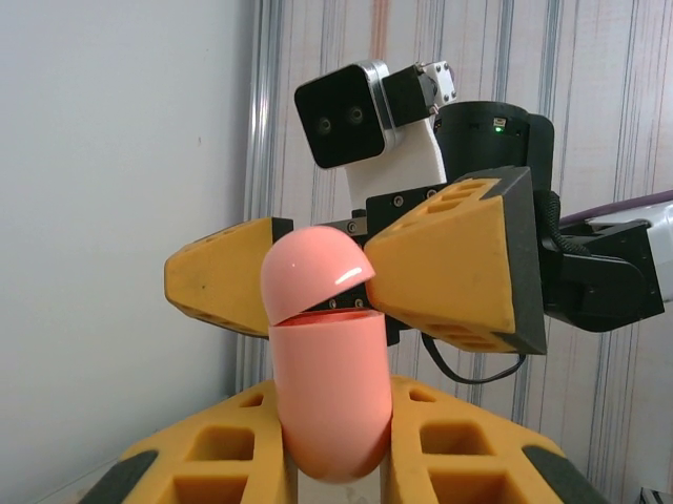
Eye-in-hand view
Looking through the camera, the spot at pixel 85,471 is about 0.65 metres away.
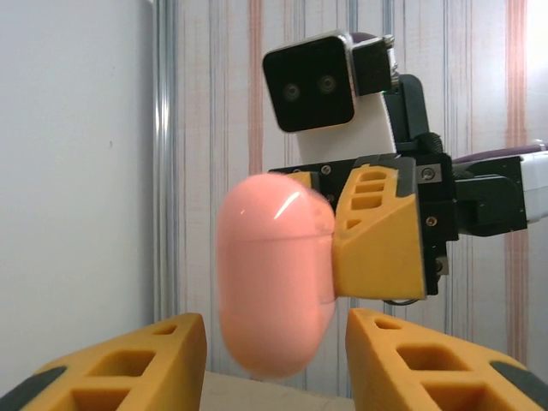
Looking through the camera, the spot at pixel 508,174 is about 0.25 metres away.
